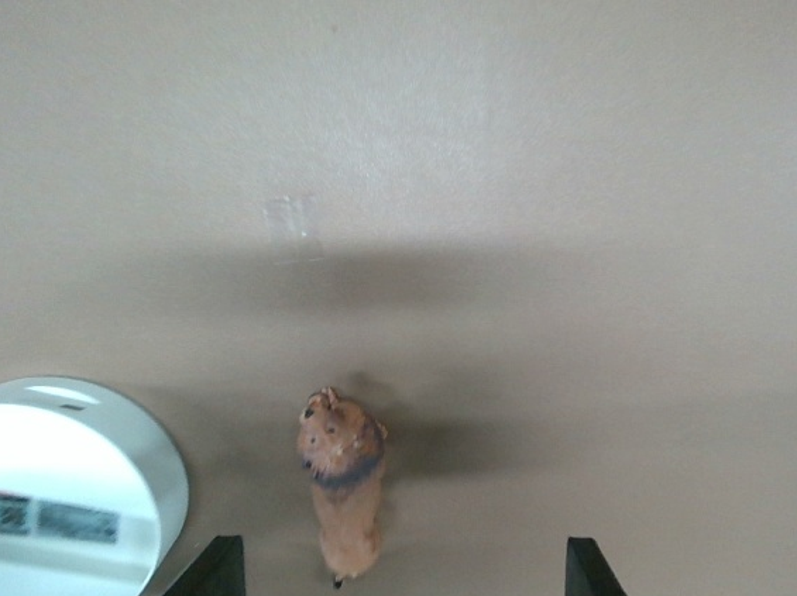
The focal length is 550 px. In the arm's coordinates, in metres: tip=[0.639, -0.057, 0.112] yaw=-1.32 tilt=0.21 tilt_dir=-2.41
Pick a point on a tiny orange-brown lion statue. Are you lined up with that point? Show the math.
Tiny orange-brown lion statue: at (342, 482)
Going straight down, the gripper lands at: (398, 406)
Gap right in the image ≈ -0.024 m
Gap up in the image ≈ -0.003 m
Image right, in the arm's axes = (cos(yaw), sin(yaw)) = (cos(-1.32), sin(-1.32)) = (0.248, -0.969)
Image up, in the arm's axes = (-sin(yaw), cos(yaw)) = (0.969, 0.248)
Move = gap right × image right + gap up × image up = -0.024 × (0.248, -0.969) + (-0.003) × (0.969, 0.248) = (-0.009, 0.023) m
New position = tip + move = (0.639, -0.057) + (-0.009, 0.023) = (0.630, -0.034) m
Length of the move = √((-0.009)² + 0.023²) = 0.025 m
Lined up (within 0.02 m)? 0.025 ≥ 0.02, so no
